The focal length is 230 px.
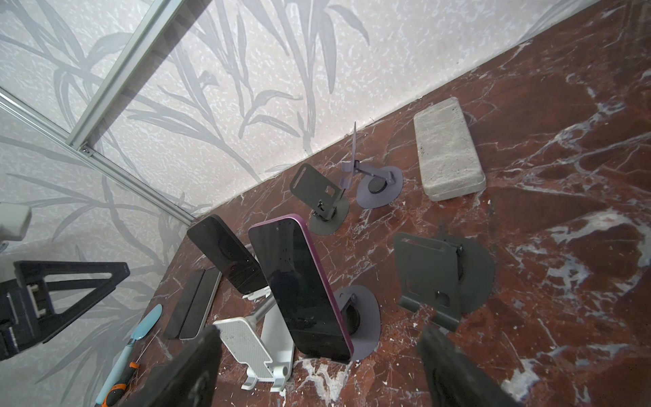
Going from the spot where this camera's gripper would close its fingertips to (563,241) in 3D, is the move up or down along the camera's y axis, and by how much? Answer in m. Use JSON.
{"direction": "up", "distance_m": 0.020}

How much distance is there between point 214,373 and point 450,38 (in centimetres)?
56.8

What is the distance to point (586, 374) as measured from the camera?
16.4 centimetres

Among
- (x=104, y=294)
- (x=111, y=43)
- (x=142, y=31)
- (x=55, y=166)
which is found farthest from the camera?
(x=55, y=166)

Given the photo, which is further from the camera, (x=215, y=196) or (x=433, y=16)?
(x=215, y=196)

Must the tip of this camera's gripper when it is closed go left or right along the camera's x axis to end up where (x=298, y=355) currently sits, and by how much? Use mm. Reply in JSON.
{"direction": "left", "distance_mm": 27}

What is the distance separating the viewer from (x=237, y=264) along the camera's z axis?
1.241 feet

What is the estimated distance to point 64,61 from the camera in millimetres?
533

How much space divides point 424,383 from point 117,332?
2.749ft

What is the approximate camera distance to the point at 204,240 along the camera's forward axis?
365mm

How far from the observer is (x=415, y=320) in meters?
0.247

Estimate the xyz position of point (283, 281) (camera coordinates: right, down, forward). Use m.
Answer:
(-0.034, 0.070, 0.228)

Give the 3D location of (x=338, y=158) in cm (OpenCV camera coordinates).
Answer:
(4.7, -9.9, 51.4)

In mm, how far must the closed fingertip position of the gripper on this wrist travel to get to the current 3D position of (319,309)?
128

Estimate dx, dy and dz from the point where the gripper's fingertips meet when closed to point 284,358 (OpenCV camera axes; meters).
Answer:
(-0.044, 0.136, 0.204)

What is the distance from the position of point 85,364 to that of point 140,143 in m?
0.571

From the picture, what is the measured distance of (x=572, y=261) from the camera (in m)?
0.201

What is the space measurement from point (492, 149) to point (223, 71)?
537 millimetres

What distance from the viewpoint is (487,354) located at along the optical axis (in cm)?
20.0

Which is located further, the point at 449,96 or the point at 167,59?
the point at 167,59

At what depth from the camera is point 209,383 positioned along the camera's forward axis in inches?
3.34

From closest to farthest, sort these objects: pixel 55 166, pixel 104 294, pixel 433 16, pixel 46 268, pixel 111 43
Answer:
pixel 46 268 → pixel 104 294 → pixel 433 16 → pixel 111 43 → pixel 55 166

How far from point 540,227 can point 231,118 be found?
2.050 ft

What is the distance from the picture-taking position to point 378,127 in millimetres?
490

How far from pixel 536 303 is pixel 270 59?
554 mm

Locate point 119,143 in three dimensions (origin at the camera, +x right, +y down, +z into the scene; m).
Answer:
(-0.602, -0.176, 0.691)

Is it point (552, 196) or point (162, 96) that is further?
point (162, 96)
